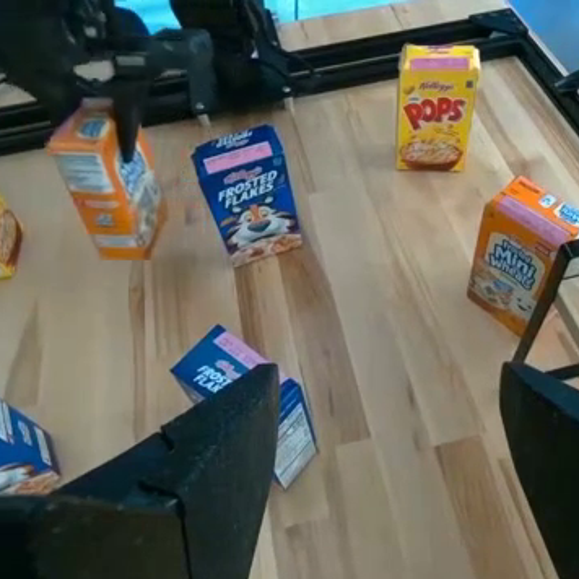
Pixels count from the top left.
Prompt: Is the 0.035 metres finger gap wide enough to fit the yellow cereal box located at <439, 72>?
(a) No (b) Yes
Response: (a)

Prompt: Is the blue box located at <241, 161> slimmer than 0.05 metres?
(a) Yes (b) No
Response: (b)

Prompt: To get to the orange box located at <529, 222> in this view, which way must the yellow cereal box located at <439, 72> slide, left or right?
(a) left (b) right
Response: (b)

Prompt: Is the yellow cereal box located at <439, 72> to the left or right of the blue box located at <241, 161> in the image?
(a) right (b) left
Response: (a)

